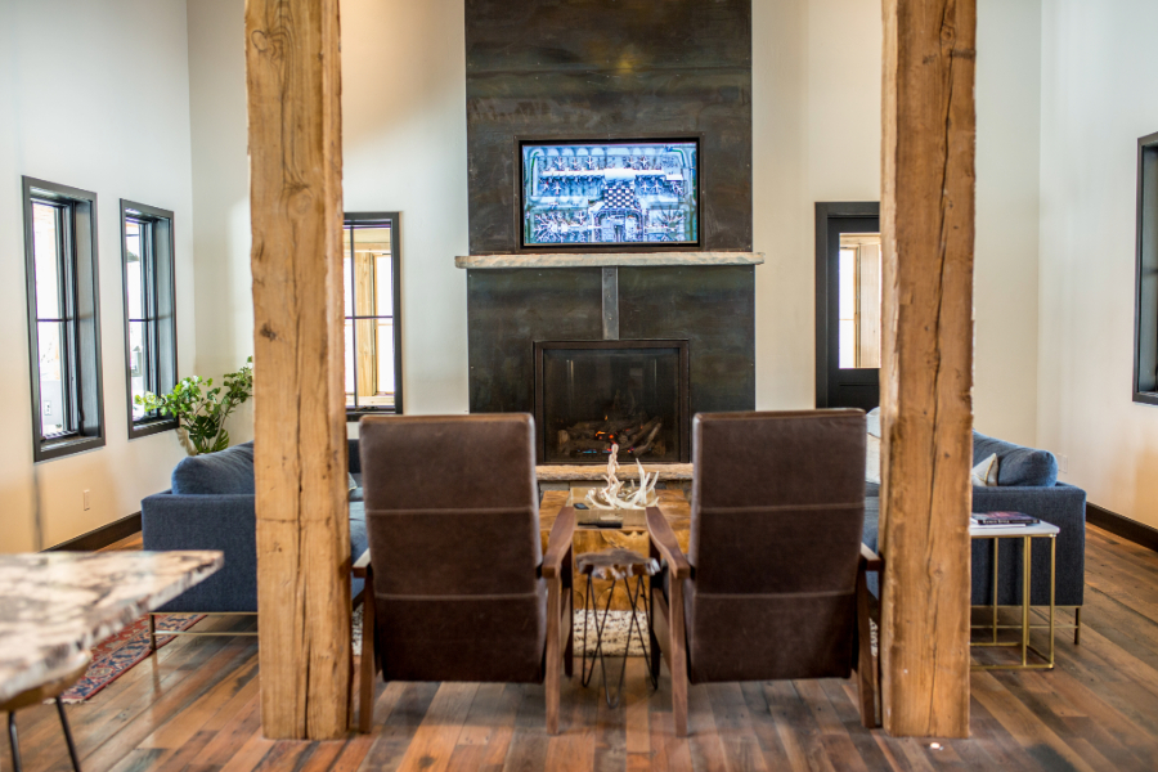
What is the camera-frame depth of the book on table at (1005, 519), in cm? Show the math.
Edge pixels: (972, 519), (1038, 518)
Physical span across the line of sight ≈ 24.1 cm
Span in pixels = √((1038 − 972)² + (519 − 518)²) = 66 px
Focal length ≈ 820 px
Depth = focal length × physical span ÷ span in pixels = 820 × 24.1 ÷ 66 = 299.4 cm
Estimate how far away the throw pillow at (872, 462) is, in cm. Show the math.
Edge pixels: (872, 435), (872, 483)
Physical span across the line of sight ≈ 27.3 cm
Span in pixels = 483 − 435 = 48 px
Depth = focal length × physical span ÷ span in pixels = 820 × 27.3 ÷ 48 = 466.4 cm
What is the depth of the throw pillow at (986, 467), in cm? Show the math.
Edge pixels: (992, 453), (992, 486)
Physical span across the line of sight ≈ 14.6 cm
Span in pixels = 486 − 453 = 33 px
Depth = focal length × physical span ÷ span in pixels = 820 × 14.6 ÷ 33 = 362.8 cm
